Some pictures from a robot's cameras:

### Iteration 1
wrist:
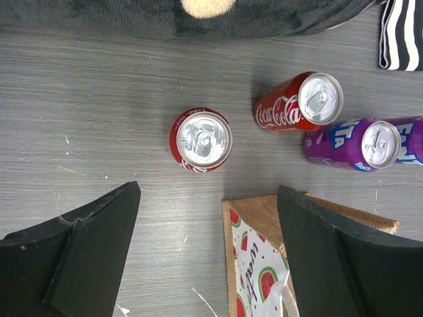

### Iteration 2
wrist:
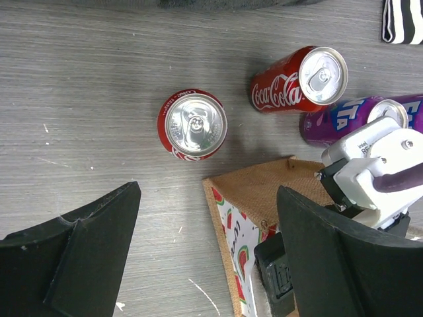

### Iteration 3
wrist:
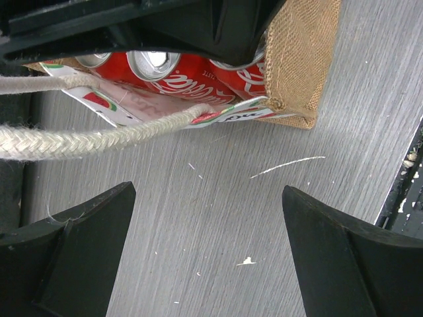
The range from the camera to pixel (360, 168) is 0.24 metres.
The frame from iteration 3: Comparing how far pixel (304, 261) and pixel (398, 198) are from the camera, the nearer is pixel (304, 261).
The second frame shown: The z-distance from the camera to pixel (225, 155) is 0.35 metres.
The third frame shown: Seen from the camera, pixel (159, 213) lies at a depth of 0.34 metres.
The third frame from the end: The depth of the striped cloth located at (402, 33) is 0.41 metres.
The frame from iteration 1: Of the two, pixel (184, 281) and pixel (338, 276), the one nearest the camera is pixel (338, 276).
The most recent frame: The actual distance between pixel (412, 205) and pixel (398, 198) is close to 0.01 metres.
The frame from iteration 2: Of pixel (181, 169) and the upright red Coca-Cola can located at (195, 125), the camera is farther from pixel (181, 169).
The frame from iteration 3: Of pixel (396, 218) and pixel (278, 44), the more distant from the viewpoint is pixel (396, 218).
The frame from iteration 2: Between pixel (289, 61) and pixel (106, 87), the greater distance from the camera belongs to pixel (106, 87).
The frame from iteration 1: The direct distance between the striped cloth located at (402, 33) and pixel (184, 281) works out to 0.51 metres.
